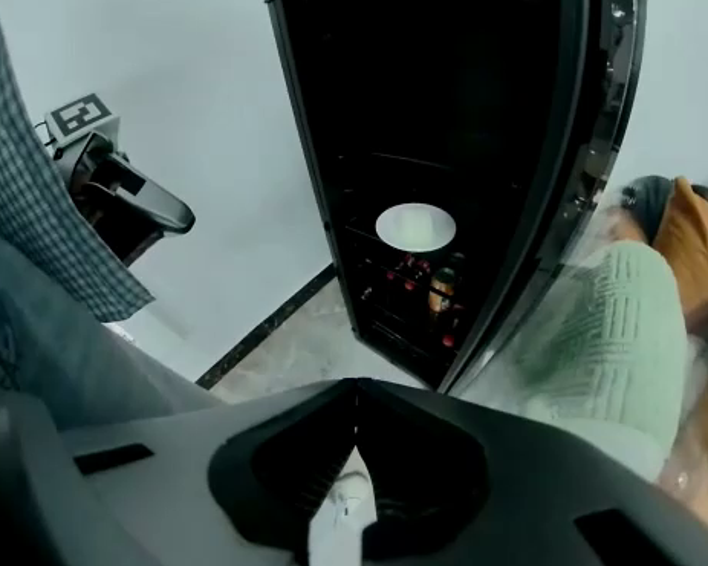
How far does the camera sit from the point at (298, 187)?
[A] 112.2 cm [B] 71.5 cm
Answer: B
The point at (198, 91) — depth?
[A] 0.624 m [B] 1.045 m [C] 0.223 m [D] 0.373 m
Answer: D
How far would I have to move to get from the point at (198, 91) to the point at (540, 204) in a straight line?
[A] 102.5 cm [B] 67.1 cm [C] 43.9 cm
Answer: B
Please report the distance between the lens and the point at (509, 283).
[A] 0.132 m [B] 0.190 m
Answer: B
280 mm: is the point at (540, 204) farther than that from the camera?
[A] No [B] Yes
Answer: A
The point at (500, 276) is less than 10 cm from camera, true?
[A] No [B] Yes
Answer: A
